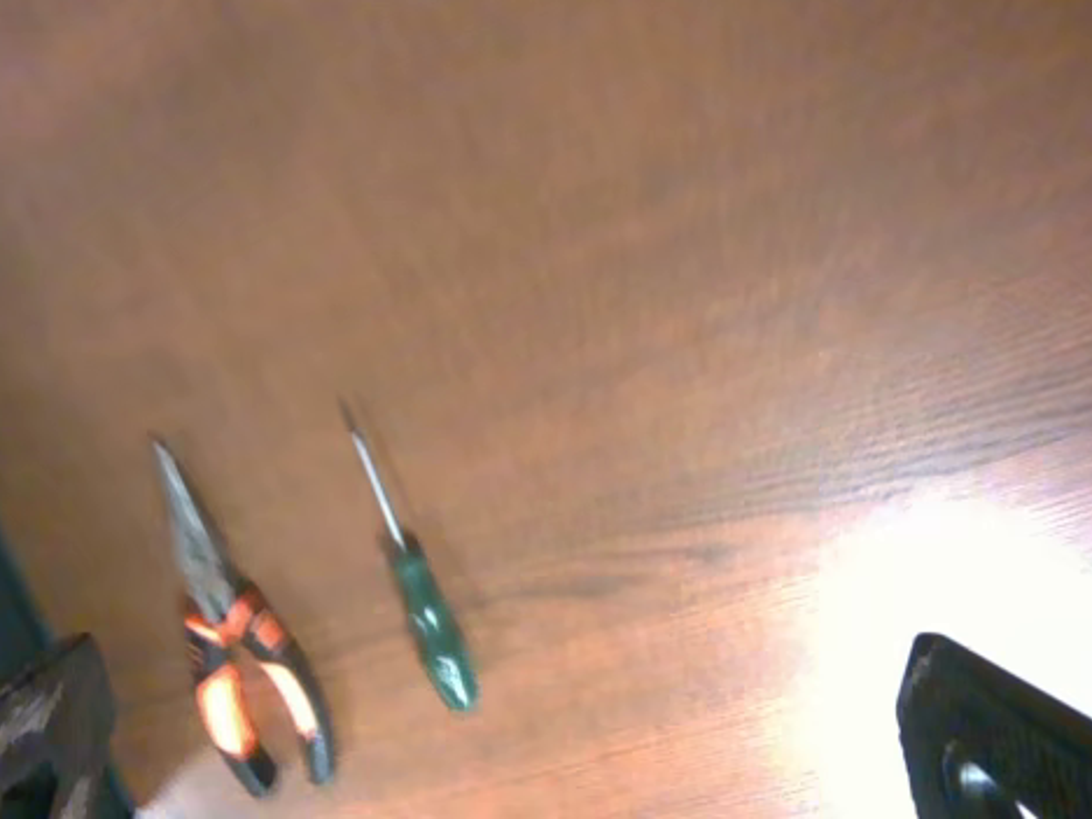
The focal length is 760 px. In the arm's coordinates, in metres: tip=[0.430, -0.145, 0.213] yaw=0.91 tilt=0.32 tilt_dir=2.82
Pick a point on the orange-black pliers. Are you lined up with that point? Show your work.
Orange-black pliers: at (227, 612)
Going straight down, the gripper lands at: (575, 413)
Gap right in the picture ≈ -0.155 m
Gap up in the picture ≈ -0.094 m
Picture right, in the arm's axes = (cos(yaw), sin(yaw)) = (cos(0.91), sin(0.91)) = (0.614, 0.790)
Picture up, in the arm's axes = (-sin(yaw), cos(yaw)) = (-0.790, 0.614)
Move = gap right × picture right + gap up × picture up = -0.155 × (0.614, 0.790) + (-0.094) × (-0.790, 0.614) = (-0.021, -0.180) m
Target = tip + move = (0.430, -0.145) + (-0.021, -0.180) = (0.409, -0.325) m
Length of the move = √((-0.021)² + (-0.180)²) = 0.181 m
Lined up (within 0.02 m)? 0.181 ≥ 0.02, so no
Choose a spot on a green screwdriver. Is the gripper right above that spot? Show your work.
Green screwdriver: at (430, 617)
Going straight down, the gripper lands at: (575, 413)
Gap right in the picture ≈ -0.061 m
Gap up in the picture ≈ -0.089 m
Picture right, in the arm's axes = (cos(yaw), sin(yaw)) = (cos(0.91), sin(0.91)) = (0.614, 0.790)
Picture up, in the arm's axes = (-sin(yaw), cos(yaw)) = (-0.790, 0.614)
Move = gap right × picture right + gap up × picture up = -0.061 × (0.614, 0.790) + (-0.089) × (-0.790, 0.614) = (0.033, -0.103) m
Target = tip + move = (0.430, -0.145) + (0.033, -0.103) = (0.463, -0.248) m
Length of the move = √(0.033² + (-0.103)²) = 0.108 m
Lined up (within 0.02 m)? 0.108 ≥ 0.02, so no
